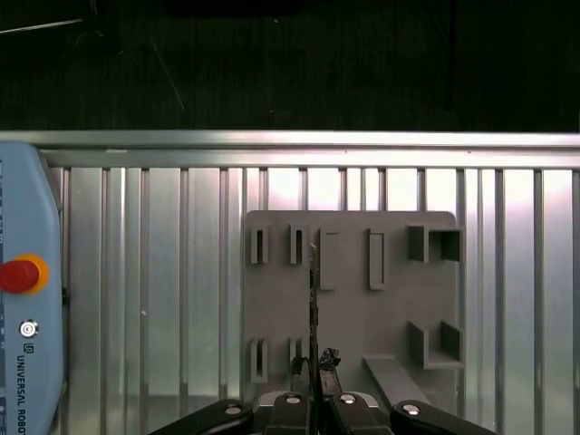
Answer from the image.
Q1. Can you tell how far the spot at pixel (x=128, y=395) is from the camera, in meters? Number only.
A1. 0.355

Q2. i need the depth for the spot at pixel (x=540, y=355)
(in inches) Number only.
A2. 14.0

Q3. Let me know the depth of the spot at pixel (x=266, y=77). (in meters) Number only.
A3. 1.132

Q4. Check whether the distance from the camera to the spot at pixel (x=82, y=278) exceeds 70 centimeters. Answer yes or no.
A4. no

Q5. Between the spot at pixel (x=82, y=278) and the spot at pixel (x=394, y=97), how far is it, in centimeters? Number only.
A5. 104.7

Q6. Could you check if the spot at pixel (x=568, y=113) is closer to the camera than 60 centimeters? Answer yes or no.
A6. no

